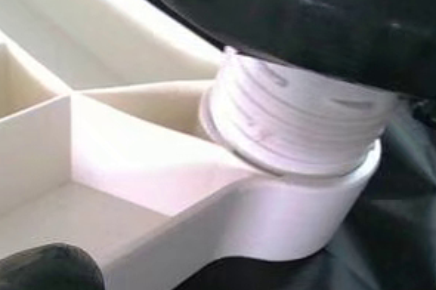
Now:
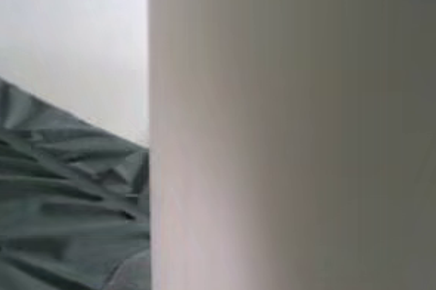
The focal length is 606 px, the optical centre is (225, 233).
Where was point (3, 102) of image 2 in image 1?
out of view
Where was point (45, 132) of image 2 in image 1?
out of view
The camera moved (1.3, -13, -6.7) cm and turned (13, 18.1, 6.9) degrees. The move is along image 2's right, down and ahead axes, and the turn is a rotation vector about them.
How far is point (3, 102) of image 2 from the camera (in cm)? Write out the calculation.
Match in image 1: out of view, so can't triangulate
Estimated depth ≈ 76.2 cm
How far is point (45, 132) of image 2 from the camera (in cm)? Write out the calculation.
Match in image 1: out of view, so can't triangulate
Estimated depth ≈ 73.2 cm
